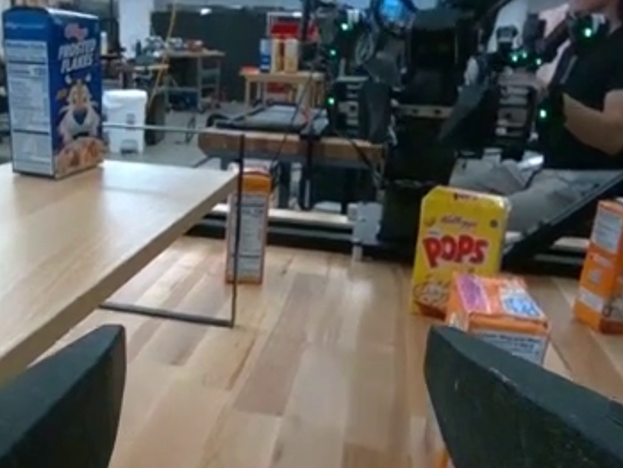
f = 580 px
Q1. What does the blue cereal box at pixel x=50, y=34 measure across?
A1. 7.5cm

